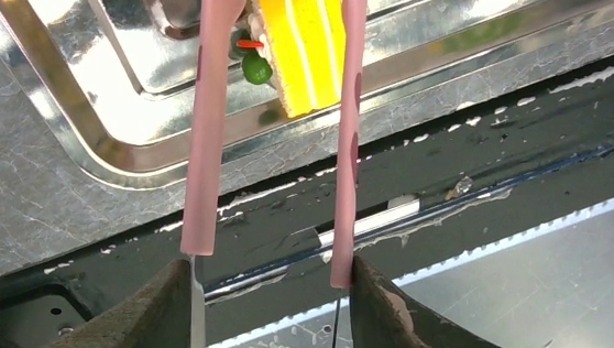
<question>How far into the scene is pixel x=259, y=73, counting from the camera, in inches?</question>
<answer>The depth is 8.4 in.</answer>
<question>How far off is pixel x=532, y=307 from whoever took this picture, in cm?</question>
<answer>Roughly 42.9 cm from the viewpoint.</answer>
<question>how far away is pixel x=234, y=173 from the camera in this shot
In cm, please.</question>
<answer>26.4 cm, roughly.</answer>
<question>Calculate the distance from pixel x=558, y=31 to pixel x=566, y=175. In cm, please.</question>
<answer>About 11.5 cm apart.</answer>
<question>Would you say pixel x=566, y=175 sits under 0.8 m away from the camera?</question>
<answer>yes</answer>
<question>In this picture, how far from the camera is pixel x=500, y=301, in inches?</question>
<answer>16.1 in from the camera.</answer>
